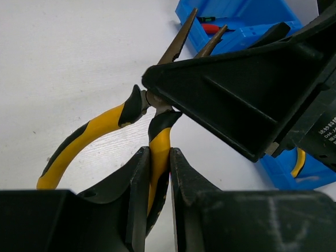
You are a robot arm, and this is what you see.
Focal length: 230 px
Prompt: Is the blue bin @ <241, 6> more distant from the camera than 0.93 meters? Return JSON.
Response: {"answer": false}

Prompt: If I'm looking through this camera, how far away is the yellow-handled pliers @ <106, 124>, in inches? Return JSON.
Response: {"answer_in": 5.5}

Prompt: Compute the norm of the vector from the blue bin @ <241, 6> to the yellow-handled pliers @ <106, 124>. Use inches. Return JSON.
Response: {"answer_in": 23.5}

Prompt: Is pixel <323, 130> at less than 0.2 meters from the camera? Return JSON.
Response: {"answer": true}

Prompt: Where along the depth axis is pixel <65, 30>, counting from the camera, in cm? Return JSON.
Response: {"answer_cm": 42.1}

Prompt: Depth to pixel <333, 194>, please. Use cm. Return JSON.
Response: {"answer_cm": 48.0}

